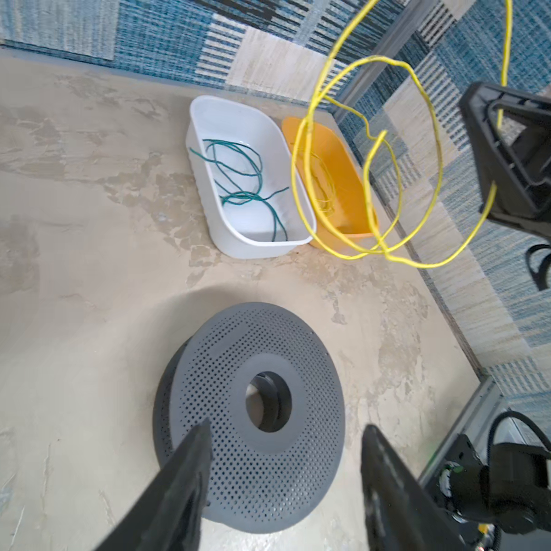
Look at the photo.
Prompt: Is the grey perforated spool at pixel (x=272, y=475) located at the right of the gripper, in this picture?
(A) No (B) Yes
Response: A

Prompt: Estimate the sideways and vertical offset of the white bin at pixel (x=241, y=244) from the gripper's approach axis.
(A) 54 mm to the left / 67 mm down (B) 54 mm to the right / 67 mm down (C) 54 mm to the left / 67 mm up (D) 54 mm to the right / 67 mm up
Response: A

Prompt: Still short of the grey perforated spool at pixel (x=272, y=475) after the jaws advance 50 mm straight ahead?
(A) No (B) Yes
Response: B

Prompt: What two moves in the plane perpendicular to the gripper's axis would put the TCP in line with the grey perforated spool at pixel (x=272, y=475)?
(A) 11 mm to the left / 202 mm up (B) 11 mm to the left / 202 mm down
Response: B

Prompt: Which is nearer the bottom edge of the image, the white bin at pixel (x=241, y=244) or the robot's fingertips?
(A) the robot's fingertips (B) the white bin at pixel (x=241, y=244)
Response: A

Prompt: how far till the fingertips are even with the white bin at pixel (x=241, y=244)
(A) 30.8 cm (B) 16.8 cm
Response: A

